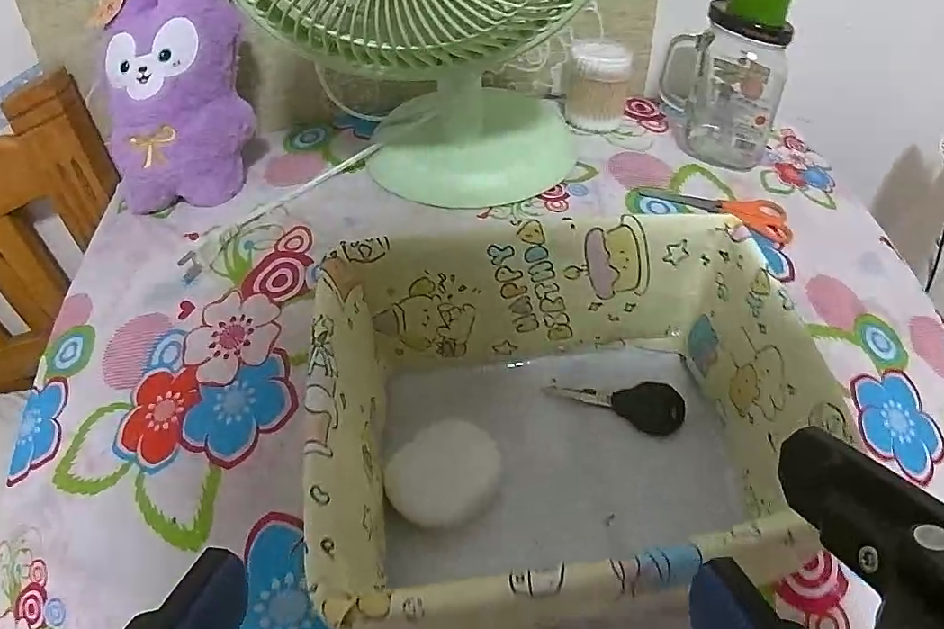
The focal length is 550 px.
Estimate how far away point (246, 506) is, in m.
0.268
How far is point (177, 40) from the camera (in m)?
0.316
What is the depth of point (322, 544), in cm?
15.6
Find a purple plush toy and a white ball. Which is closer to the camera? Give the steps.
Purple plush toy: pixel (170, 47), depth ~ 31.6 cm
White ball: pixel (440, 477), depth ~ 24.8 cm
Compare the depths: 24.8 < 31.6
Closer to the camera: white ball
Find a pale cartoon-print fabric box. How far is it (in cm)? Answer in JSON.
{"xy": [685, 286], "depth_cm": 26.2}
